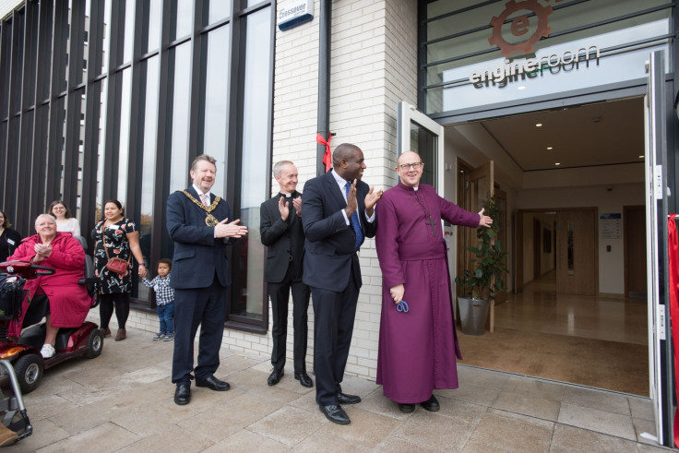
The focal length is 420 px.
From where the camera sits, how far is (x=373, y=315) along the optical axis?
356 centimetres

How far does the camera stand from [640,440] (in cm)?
249

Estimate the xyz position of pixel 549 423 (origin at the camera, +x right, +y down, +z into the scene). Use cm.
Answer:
(134, 126, 270)

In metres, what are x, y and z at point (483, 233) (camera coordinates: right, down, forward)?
(2.01, 0.10, 5.90)

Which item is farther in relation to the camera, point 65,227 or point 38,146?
point 38,146

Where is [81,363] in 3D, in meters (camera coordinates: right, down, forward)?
(-2.39, 1.26, 3.91)

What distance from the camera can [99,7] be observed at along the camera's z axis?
269 inches

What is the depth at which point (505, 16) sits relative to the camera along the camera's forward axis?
3766 mm

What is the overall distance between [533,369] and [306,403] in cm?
224

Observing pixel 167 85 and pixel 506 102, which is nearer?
pixel 506 102

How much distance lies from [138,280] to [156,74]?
285cm

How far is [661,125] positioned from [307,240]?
7.20ft

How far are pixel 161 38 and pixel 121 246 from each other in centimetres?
280

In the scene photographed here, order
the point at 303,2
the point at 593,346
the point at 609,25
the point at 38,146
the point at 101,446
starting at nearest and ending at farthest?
the point at 101,446 < the point at 609,25 < the point at 303,2 < the point at 593,346 < the point at 38,146

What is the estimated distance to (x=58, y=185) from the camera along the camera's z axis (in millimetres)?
7254

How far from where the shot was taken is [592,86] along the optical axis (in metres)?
3.27

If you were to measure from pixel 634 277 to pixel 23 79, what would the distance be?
13.8 m

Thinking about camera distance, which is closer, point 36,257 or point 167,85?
point 36,257

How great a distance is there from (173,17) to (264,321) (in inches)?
168

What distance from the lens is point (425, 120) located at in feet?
12.3

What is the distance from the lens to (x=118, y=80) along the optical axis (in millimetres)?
6375

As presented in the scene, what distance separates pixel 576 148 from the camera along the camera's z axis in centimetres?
818

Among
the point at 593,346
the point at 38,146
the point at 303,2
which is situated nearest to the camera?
the point at 303,2
